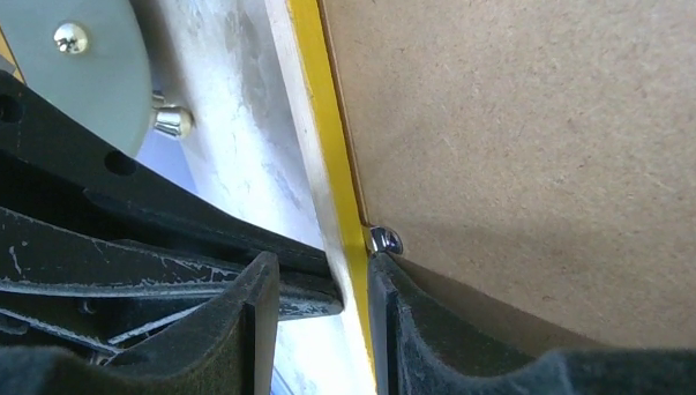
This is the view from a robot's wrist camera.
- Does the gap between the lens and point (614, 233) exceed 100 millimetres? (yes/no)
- No
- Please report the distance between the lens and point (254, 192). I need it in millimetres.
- About 301 millimetres
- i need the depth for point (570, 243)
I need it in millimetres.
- About 83 millimetres
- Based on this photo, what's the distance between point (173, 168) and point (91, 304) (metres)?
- About 0.388 metres
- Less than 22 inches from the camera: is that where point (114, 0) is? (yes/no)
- Yes
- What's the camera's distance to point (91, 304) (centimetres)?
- About 15.8 centimetres
